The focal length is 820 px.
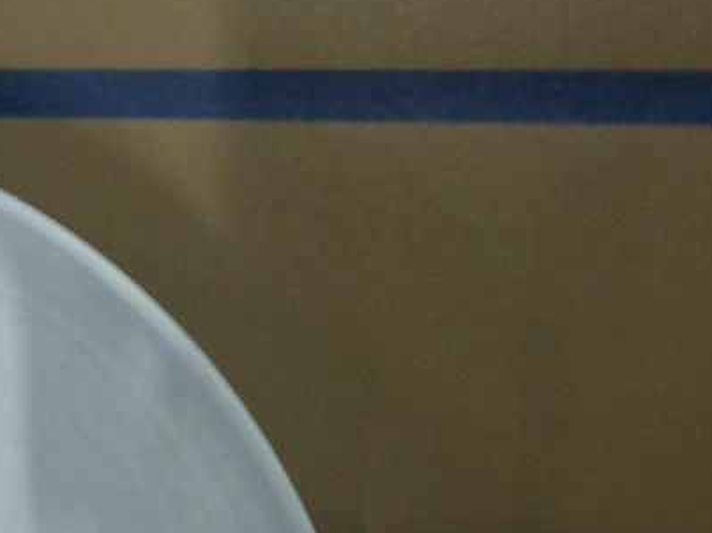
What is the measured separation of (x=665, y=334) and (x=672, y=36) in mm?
54

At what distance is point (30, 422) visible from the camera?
6.09 inches

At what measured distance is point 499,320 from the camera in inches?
6.21

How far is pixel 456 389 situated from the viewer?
0.159m

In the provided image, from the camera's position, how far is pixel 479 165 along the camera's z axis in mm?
156

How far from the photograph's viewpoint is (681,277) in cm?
15.6

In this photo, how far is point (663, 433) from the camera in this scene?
0.158 m

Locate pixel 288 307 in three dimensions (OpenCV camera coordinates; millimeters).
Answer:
(-13, 8, 159)

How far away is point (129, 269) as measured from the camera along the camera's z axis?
0.160 m

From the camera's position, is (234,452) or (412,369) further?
(412,369)

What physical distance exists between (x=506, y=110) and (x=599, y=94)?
17 mm

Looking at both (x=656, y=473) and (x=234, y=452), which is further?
(x=656, y=473)

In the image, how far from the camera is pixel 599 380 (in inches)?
6.21

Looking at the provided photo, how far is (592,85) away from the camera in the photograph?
154 mm

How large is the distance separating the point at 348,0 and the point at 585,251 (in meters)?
0.065

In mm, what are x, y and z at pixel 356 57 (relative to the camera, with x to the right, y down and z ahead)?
(0, -40, 155)

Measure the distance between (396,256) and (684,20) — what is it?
2.65 inches

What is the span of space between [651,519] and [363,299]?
67mm

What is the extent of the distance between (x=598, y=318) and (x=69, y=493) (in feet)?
0.347

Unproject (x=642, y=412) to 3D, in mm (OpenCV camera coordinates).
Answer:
(52, 27, 158)
